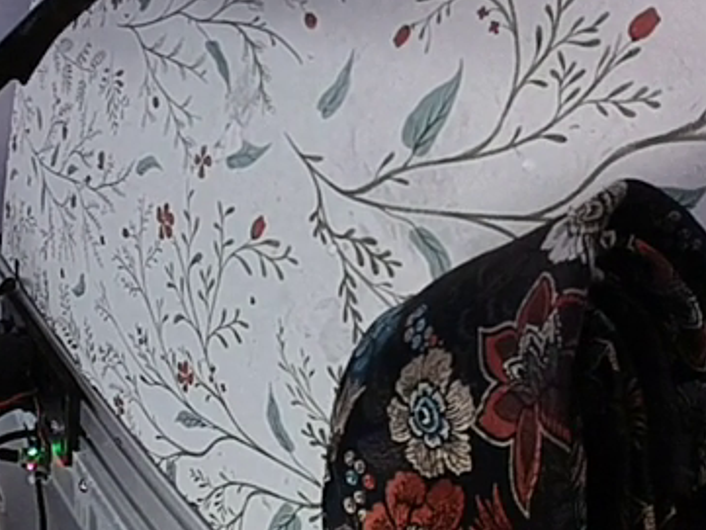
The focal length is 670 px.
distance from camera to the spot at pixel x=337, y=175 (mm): 231
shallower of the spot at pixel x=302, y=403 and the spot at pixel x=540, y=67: spot at pixel x=540, y=67
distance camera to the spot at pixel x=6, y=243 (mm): 580
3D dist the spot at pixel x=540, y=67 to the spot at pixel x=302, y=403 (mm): 150
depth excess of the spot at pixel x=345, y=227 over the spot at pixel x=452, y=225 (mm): 34
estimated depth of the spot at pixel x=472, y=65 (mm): 186
